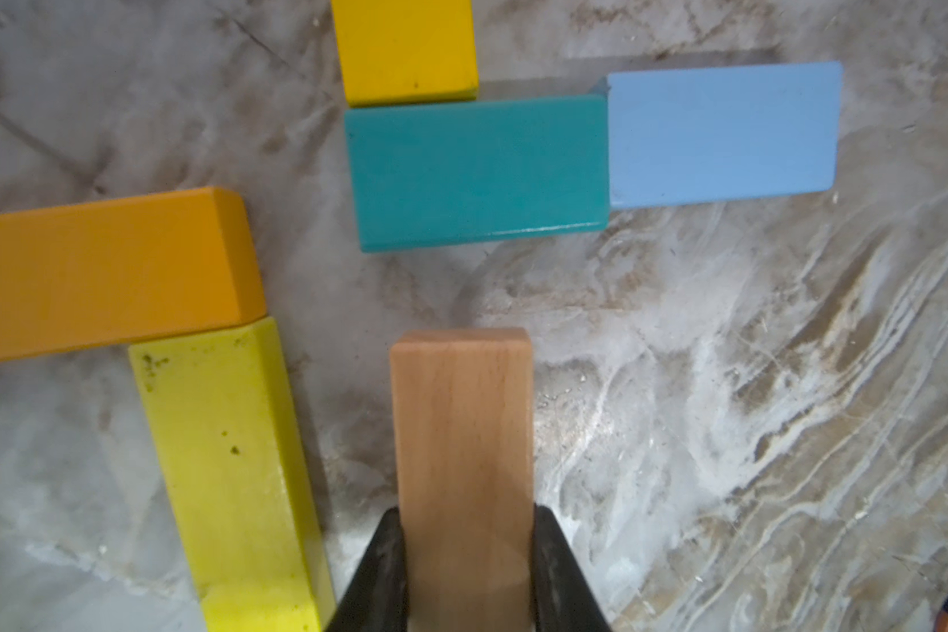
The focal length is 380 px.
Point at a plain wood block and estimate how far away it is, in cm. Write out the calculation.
Location: (462, 374)
Edges: (398, 486), (532, 484)
Apparent span = sqrt((532 - 398)^2 + (486 - 484)^2) = 134 px
Real span: about 2.8 cm
Depth = focal length * real span / apparent span = 380 * 2.8 / 134 = 7.9 cm
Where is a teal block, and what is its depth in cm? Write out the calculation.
Location: (462, 172)
Edges: (352, 181), (607, 161)
Apparent span = sqrt((607 - 352)^2 + (181 - 161)^2) = 256 px
Real span: about 5.9 cm
Depth = focal length * real span / apparent span = 380 * 5.9 / 256 = 8.8 cm
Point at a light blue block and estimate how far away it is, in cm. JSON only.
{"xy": [729, 132], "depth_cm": 9.3}
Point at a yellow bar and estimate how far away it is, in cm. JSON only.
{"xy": [211, 379], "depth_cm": 9.0}
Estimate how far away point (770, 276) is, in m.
0.115
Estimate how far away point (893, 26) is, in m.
0.108
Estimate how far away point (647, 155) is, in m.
0.091
